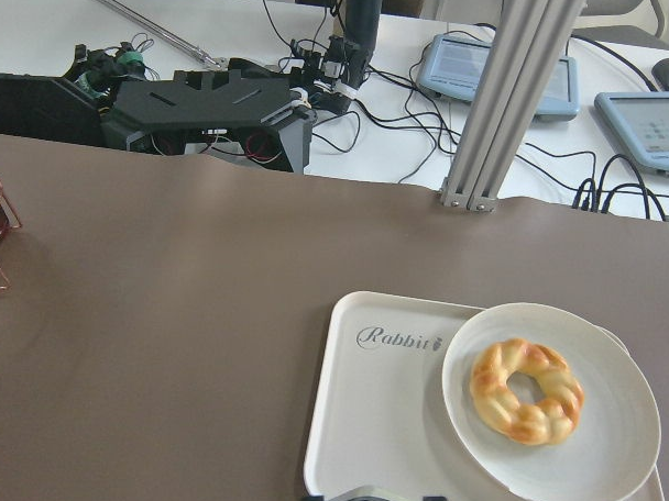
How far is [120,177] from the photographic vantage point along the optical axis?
648 millimetres

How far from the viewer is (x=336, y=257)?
0.588m

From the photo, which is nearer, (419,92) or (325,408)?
(325,408)

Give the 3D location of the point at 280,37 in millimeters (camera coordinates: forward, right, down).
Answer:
(1105, -117, -458)

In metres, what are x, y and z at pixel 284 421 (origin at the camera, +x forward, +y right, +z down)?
(0.463, -0.045, 0.155)

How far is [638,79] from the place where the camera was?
42.38 inches

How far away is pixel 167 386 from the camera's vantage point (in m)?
0.477

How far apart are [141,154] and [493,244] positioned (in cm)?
46.6

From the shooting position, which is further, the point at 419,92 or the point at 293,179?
the point at 419,92

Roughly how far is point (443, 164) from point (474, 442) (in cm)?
52.5

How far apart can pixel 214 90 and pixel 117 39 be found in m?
0.458

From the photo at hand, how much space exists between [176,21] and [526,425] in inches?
42.17

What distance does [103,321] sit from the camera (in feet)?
1.695

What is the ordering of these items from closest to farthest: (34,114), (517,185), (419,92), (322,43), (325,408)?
(325,408), (34,114), (517,185), (419,92), (322,43)

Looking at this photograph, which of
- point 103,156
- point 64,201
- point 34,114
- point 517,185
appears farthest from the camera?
point 517,185

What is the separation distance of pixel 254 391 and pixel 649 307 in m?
0.444

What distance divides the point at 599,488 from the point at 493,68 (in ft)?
1.302

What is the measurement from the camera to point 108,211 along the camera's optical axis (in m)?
0.611

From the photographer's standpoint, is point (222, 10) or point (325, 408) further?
point (222, 10)

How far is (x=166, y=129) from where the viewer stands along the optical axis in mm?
687

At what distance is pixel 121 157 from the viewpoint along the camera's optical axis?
0.672 metres

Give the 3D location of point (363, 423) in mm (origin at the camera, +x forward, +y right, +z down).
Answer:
(465, 27, 158)

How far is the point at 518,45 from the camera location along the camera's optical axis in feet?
1.590
